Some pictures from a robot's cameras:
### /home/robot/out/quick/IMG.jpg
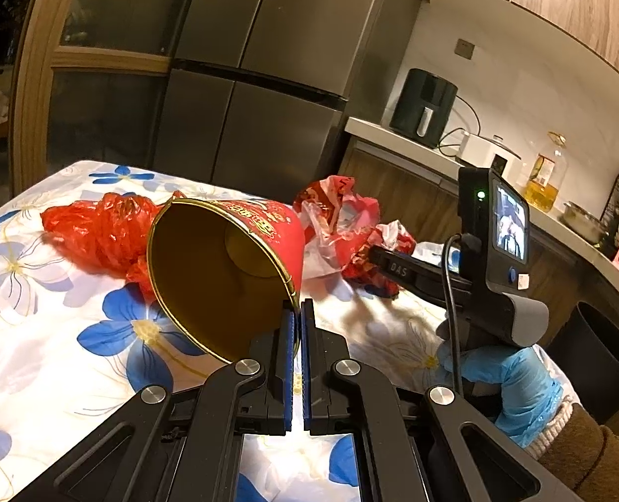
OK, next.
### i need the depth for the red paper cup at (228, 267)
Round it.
Roughly 17 centimetres

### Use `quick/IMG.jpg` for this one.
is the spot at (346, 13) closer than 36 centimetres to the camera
No

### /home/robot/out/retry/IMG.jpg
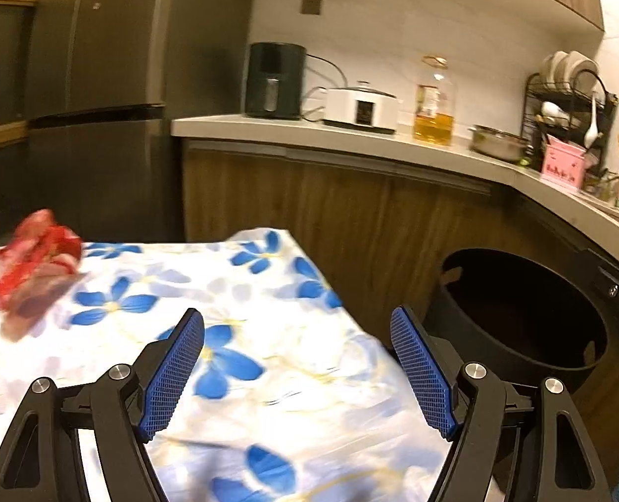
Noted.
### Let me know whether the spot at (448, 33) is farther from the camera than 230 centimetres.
No

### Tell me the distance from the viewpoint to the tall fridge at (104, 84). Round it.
Roughly 61 centimetres

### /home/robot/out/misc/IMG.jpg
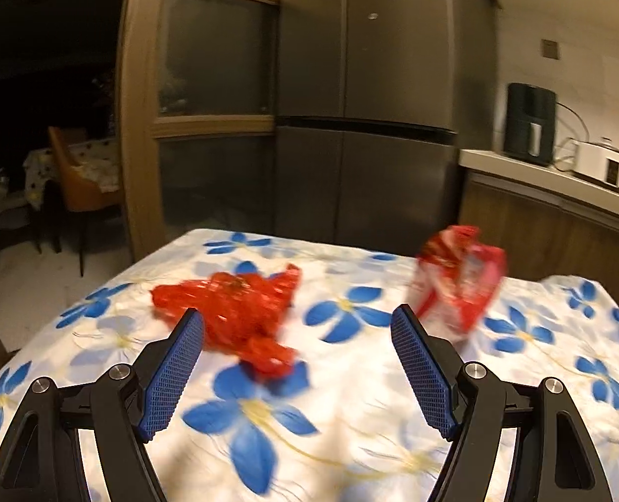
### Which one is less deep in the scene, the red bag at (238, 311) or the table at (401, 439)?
The table

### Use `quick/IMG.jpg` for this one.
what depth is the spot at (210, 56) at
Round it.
Roughly 85 centimetres

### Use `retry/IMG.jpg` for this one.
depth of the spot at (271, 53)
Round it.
Roughly 94 centimetres

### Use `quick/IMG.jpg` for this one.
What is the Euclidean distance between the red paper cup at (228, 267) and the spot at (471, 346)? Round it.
Roughly 16 centimetres

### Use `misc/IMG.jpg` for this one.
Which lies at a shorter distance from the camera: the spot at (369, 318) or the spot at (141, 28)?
The spot at (369, 318)

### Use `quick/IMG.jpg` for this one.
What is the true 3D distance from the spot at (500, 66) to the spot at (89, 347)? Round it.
Roughly 167 centimetres

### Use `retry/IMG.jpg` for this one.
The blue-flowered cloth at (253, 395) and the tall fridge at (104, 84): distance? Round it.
Roughly 88 centimetres

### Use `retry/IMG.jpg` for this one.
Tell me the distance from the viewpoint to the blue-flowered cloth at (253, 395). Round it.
Roughly 22 centimetres

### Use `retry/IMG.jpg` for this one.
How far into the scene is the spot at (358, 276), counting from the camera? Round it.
Roughly 91 centimetres

